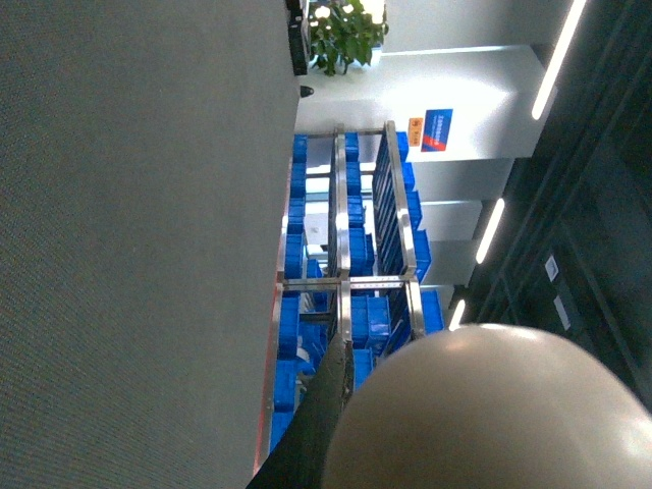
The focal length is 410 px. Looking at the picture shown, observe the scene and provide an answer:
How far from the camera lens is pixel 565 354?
78mm

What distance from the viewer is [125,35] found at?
30.1 centimetres

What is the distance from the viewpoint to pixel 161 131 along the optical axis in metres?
0.35

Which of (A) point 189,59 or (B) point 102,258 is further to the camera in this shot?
(A) point 189,59

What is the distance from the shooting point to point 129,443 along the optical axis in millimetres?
281

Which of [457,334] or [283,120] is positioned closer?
[457,334]

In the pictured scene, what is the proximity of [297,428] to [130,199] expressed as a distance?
27.1 cm

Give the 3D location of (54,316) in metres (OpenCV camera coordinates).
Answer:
(-0.150, 0.034, 0.217)

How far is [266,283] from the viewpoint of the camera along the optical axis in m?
0.74

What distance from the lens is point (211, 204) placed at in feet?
1.56

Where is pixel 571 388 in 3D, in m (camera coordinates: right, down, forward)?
(0.041, 0.024, 0.071)

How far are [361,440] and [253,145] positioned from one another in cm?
67.2

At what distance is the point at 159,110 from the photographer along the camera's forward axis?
352 millimetres

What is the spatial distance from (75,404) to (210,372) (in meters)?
0.22

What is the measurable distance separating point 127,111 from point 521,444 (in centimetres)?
32.6

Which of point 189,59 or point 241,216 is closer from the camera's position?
point 189,59

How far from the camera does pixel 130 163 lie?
0.30 meters
